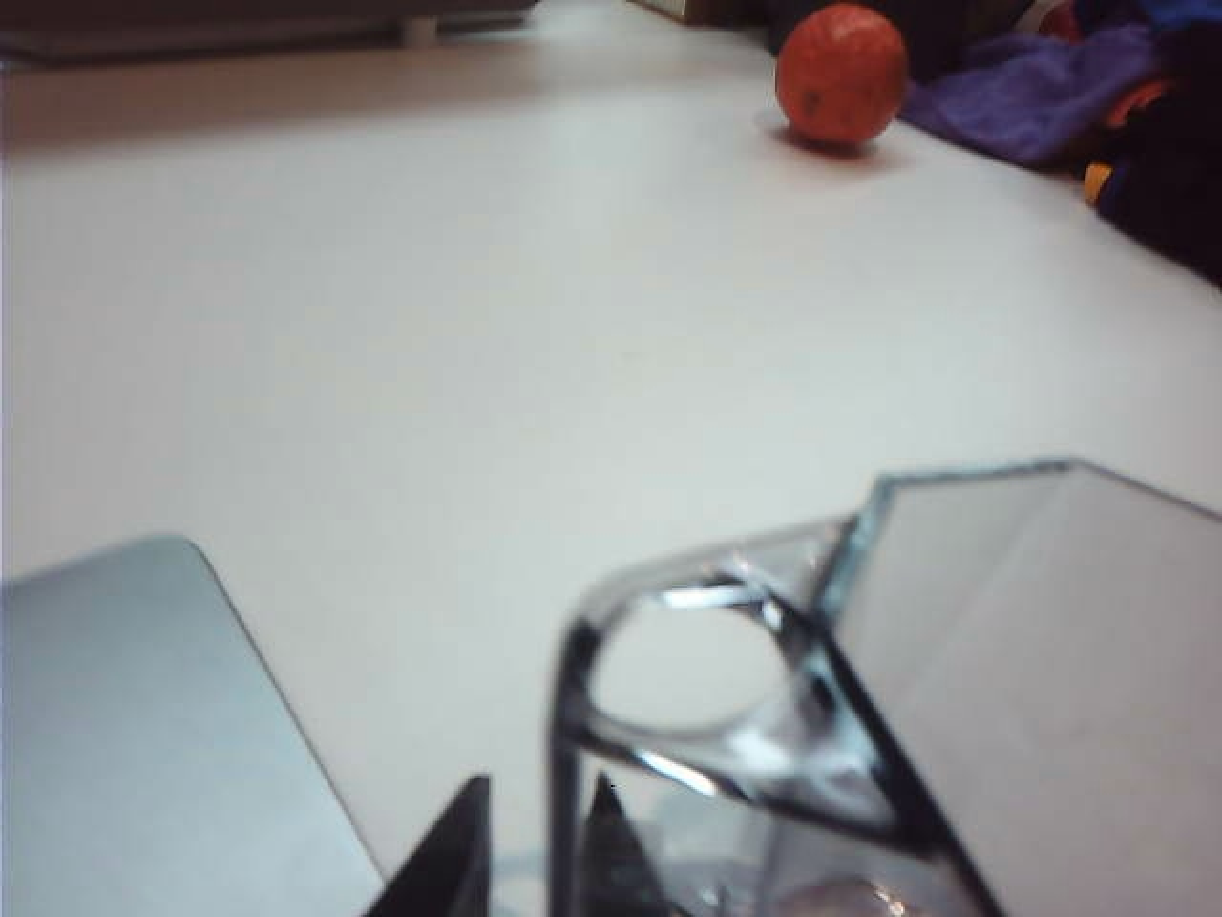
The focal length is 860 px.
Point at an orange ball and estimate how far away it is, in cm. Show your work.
Location: (842, 65)
Opposite edges: (778, 65), (905, 81)
Apparent size = √((905 − 778)² + (81 − 65)²) = 128 px
Actual size ≈ 7.4 cm
Depth = focal length × actual size / apparent size = 860 × 7.4 / 128 = 49.7 cm
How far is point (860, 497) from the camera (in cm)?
27.7
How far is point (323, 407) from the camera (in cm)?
27.0
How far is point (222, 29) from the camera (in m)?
0.487
